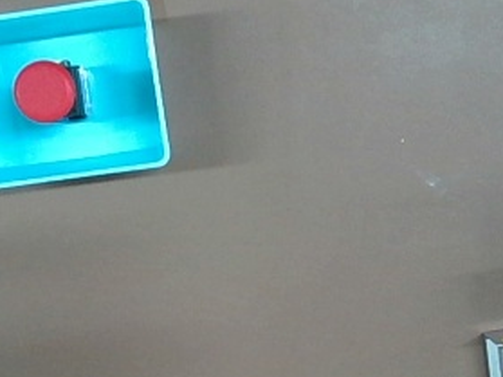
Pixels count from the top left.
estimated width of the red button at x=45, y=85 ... 1.5 inches
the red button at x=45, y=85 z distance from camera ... 17.1 inches
